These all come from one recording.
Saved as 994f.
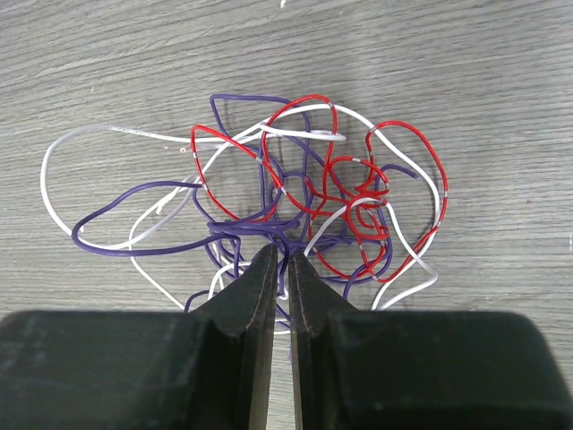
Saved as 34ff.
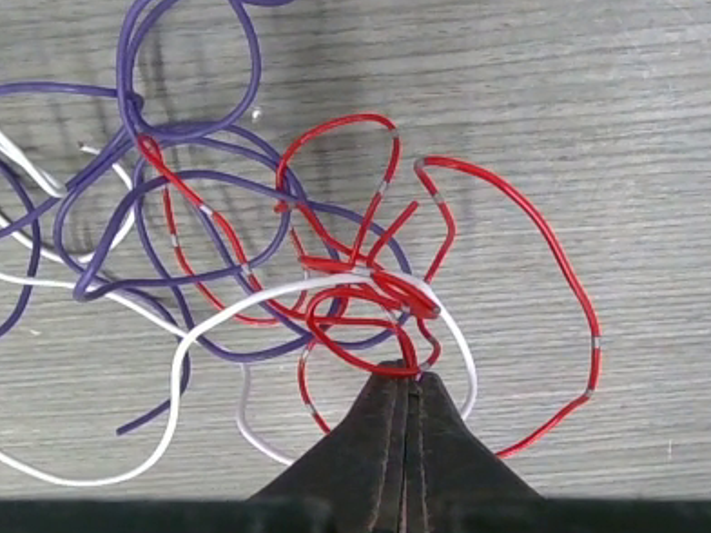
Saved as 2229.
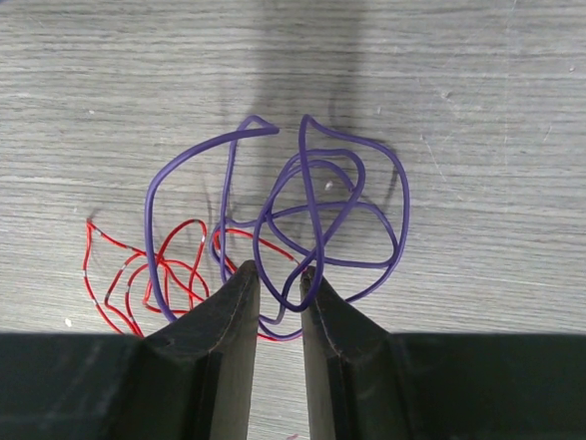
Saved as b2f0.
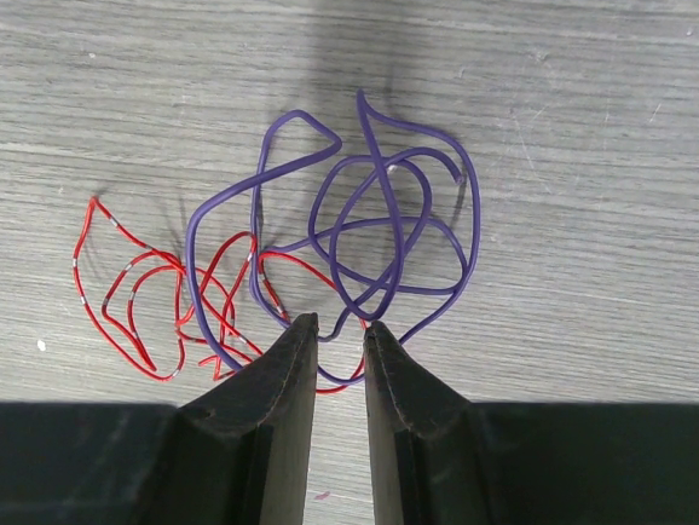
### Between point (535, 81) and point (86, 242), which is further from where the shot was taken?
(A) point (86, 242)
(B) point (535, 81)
(A)

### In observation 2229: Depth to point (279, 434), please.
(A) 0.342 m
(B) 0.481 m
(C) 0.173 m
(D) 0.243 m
(D)

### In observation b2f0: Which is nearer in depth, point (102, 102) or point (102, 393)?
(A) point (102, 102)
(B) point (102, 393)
(A)

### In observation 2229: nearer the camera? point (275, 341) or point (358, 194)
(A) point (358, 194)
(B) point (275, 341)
(A)

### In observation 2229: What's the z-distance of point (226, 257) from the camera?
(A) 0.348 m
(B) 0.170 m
(B)

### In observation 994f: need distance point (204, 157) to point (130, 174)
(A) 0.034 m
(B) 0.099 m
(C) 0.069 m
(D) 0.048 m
(D)

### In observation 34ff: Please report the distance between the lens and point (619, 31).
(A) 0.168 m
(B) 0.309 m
(A)

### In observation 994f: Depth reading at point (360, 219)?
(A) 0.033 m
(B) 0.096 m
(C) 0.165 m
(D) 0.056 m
(C)

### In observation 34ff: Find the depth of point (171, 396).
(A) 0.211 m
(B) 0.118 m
(A)

